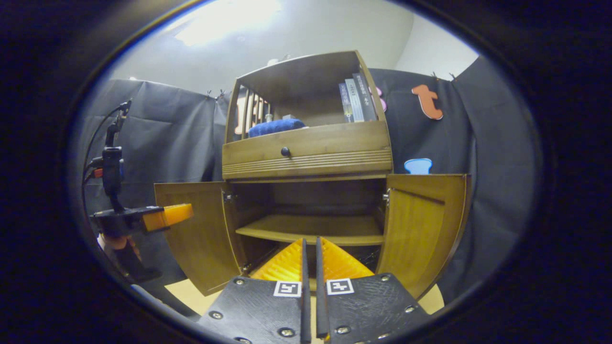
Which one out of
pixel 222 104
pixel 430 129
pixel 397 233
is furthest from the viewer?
pixel 222 104

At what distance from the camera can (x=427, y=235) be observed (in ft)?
0.458

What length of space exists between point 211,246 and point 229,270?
0.144 meters

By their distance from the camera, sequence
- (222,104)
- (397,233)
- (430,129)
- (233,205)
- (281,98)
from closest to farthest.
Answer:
1. (397,233)
2. (233,205)
3. (430,129)
4. (281,98)
5. (222,104)

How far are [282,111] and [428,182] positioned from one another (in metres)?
0.841

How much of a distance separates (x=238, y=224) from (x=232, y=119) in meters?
0.462

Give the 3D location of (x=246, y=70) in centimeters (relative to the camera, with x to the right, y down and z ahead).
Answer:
(-54.3, -111.9, 101.4)

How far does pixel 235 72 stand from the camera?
1.000 m

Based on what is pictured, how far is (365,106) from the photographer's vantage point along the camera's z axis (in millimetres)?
430

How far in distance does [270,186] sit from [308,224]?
0.997ft

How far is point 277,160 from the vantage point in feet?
1.316

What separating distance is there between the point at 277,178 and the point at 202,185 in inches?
9.32

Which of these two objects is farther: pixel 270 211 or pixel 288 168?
pixel 270 211

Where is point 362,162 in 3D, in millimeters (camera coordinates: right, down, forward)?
(133, -36, 331)

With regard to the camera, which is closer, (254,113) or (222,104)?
(254,113)

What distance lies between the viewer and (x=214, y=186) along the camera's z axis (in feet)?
1.403

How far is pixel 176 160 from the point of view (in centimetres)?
65.9

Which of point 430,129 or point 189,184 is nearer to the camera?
point 189,184

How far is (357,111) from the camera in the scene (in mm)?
450

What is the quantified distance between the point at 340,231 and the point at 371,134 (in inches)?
14.17

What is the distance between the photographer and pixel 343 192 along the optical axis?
0.634m

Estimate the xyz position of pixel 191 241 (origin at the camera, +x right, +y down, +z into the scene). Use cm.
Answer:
(-32.6, 21.1, 30.9)

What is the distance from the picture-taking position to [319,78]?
58.9 cm
